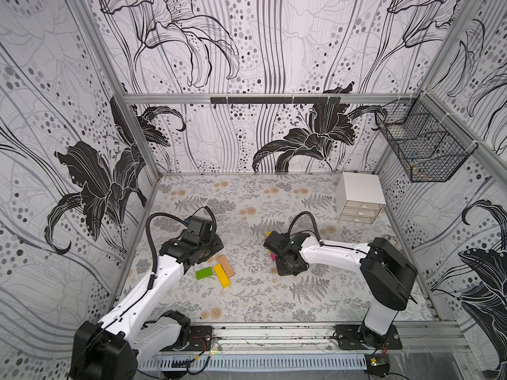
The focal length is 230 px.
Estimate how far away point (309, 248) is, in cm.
60.7
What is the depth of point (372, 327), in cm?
63.1
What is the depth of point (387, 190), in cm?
119.5
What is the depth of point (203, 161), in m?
1.222
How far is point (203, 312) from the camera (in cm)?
81.1
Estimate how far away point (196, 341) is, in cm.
73.9
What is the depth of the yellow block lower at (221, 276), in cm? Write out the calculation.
Opposite edges: (215, 265), (227, 286)
Actual span ≈ 9.4 cm
Span in the image = sqrt((227 - 215)^2 + (286 - 265)^2) = 24 px
Distance = focal length * actual span / span in the image = 230 * 9.4 / 24 = 90.1 cm
